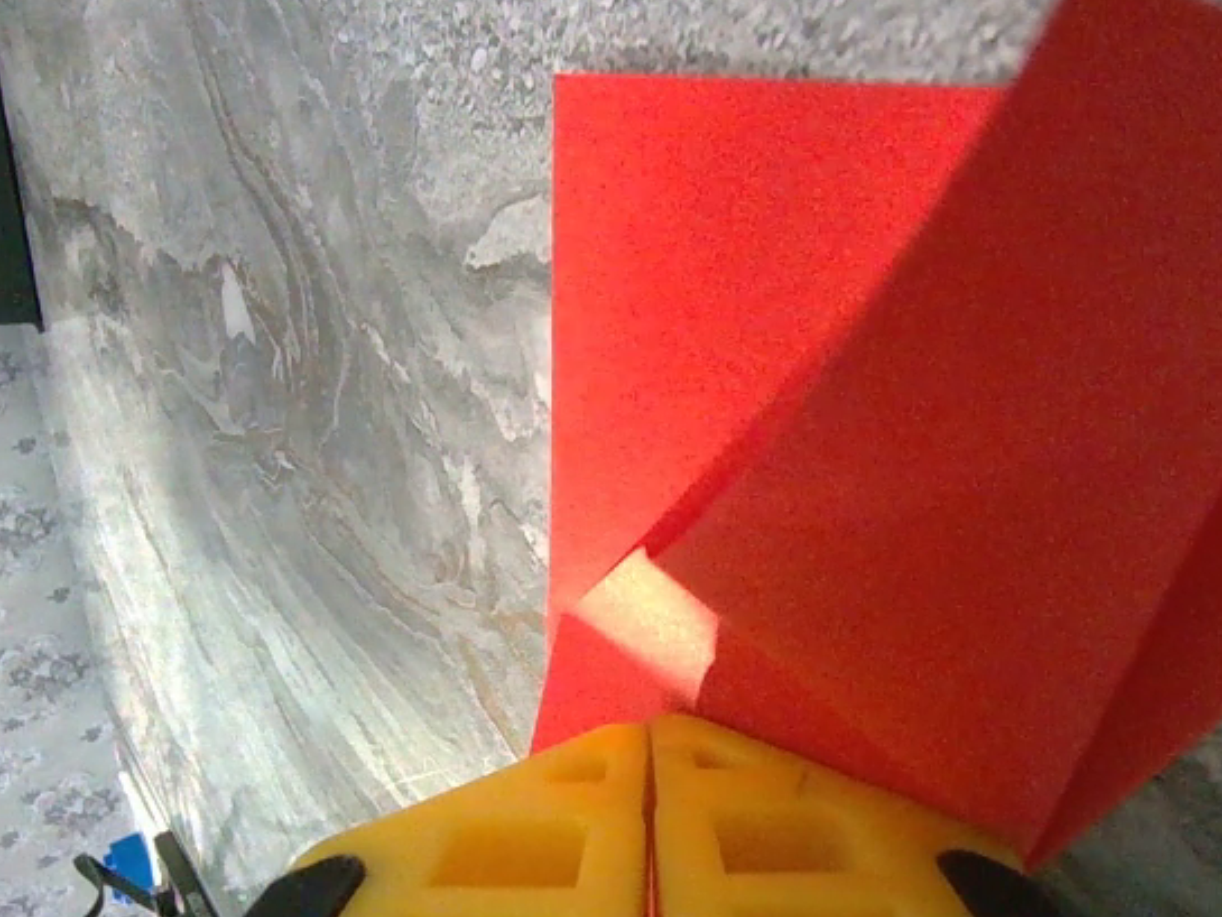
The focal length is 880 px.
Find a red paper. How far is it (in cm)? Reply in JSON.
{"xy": [983, 460], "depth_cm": 5.9}
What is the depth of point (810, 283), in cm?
7.0
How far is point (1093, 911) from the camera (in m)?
0.06
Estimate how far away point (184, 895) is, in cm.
45.8
